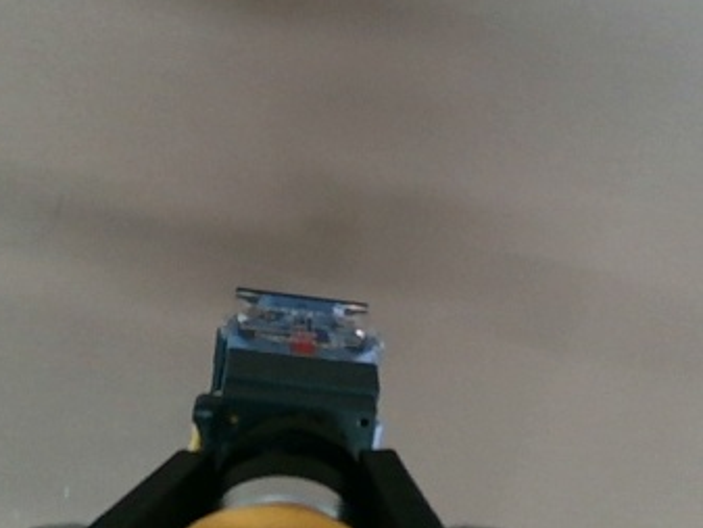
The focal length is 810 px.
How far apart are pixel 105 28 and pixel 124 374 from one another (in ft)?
0.405

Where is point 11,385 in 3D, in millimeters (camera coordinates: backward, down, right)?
(-292, 43, -122)

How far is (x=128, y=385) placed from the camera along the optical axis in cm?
29.2

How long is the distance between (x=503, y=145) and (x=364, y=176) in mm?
44

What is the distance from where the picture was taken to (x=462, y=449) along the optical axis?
304mm

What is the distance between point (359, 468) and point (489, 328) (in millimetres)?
131

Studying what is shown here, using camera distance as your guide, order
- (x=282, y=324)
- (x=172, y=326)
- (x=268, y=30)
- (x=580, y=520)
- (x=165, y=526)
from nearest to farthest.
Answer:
1. (x=165, y=526)
2. (x=282, y=324)
3. (x=268, y=30)
4. (x=172, y=326)
5. (x=580, y=520)

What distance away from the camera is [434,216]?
0.258 meters

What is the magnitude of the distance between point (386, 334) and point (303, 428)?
130 millimetres

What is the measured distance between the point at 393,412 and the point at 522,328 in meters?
0.056

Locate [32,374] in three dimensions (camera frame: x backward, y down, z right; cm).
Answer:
(-29.0, 3.9, -11.4)

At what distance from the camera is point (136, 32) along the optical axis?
0.230m

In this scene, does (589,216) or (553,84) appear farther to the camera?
(589,216)

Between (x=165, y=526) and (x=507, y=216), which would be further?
(x=507, y=216)

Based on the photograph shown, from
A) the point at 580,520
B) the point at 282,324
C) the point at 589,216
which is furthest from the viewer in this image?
the point at 580,520

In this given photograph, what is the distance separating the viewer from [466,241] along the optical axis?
0.859 ft

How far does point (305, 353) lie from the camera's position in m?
0.176

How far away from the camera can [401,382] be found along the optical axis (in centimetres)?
28.9

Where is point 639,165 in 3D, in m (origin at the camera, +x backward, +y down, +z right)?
(-0.249, -0.031, 0.089)

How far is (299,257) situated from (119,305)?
2.54 inches

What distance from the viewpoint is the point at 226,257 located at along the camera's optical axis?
26.6 cm

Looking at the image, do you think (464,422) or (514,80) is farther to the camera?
(464,422)

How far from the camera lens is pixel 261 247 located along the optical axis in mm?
264
